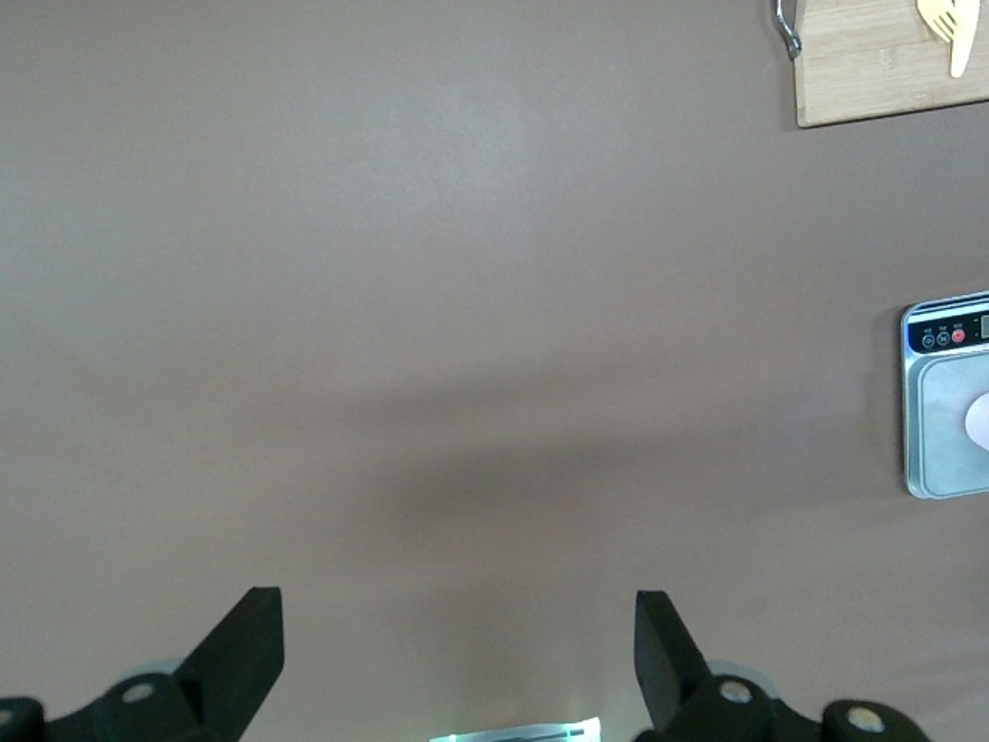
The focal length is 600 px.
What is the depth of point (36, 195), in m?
0.537
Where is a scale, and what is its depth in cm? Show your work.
Pixel: (946, 333)
Edges: (945, 299), (945, 496)
Span in pixels = 496 - 299 = 197 px
True span ≈ 19.6 cm
Depth = focal length * true span / span in pixels = 600 * 19.6 / 197 = 59.7 cm
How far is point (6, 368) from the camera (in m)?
0.567
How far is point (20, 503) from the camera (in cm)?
59.5
